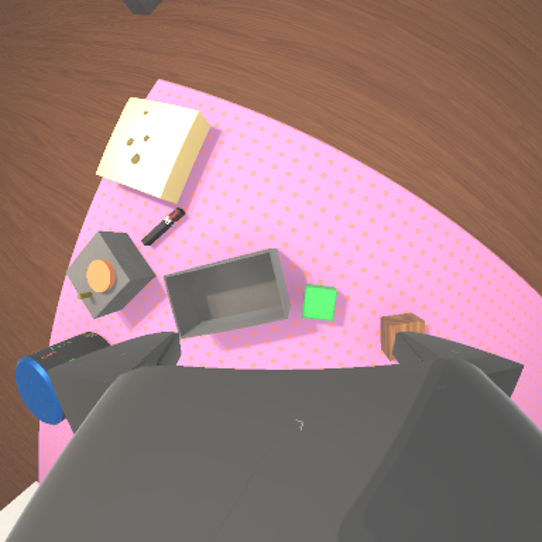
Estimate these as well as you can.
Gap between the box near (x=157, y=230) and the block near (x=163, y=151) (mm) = 8 mm
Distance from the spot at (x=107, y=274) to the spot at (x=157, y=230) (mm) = 66 mm
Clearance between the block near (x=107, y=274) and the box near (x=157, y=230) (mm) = 15 mm
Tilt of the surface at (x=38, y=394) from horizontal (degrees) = 0°
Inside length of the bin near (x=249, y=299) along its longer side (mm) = 87 mm
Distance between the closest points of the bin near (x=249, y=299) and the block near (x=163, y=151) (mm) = 68 mm
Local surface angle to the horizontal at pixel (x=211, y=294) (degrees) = 0°
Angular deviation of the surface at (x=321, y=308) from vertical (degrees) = 90°
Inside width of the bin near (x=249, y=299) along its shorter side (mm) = 51 mm
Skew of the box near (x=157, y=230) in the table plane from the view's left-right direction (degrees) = 37°
